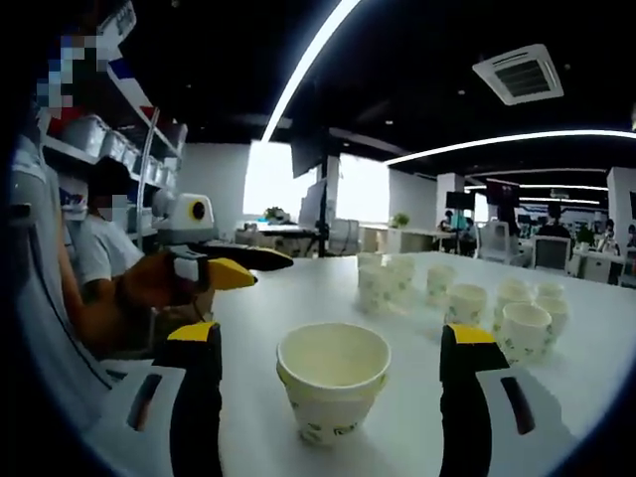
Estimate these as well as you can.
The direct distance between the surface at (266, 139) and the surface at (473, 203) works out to 4.47 m.
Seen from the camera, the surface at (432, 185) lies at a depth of 6.36 m.
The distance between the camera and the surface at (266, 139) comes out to 4.21 m.
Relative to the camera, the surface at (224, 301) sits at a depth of 0.37 m.
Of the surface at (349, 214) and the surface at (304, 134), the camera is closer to the surface at (304, 134).
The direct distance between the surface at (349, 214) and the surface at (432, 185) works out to 3.23 m.
